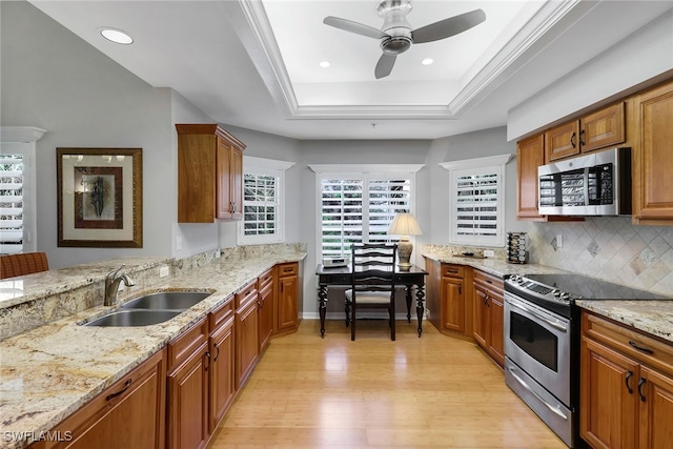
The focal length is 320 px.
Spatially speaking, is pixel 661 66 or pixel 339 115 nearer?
pixel 661 66

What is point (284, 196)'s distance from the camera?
4.53 metres

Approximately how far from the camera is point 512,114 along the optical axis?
3301mm

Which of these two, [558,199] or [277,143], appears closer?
[558,199]

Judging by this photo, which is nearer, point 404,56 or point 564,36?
point 564,36

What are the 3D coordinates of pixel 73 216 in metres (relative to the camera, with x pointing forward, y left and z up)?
(2.72, 2.25, 0.07)

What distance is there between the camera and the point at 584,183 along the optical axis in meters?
2.28

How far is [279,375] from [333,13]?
3.12m

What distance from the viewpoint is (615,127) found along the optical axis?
6.98 feet

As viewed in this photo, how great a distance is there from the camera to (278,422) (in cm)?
227

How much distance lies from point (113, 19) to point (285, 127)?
231 centimetres

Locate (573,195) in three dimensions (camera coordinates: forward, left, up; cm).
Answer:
(240, -179, 22)

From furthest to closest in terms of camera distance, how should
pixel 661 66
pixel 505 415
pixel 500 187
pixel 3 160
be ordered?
pixel 500 187 > pixel 3 160 > pixel 505 415 > pixel 661 66

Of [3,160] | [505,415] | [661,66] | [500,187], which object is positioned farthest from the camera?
[500,187]

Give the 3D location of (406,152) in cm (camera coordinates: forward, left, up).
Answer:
(465, -102, 105)

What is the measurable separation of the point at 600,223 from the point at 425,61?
2.21 metres

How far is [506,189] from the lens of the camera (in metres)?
3.92

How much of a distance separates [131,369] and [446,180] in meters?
4.21

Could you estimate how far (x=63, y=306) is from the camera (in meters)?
1.64

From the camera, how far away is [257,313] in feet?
9.83

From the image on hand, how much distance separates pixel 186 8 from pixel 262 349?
2882 millimetres

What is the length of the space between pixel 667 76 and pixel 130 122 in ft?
12.3

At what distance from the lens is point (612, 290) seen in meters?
2.21
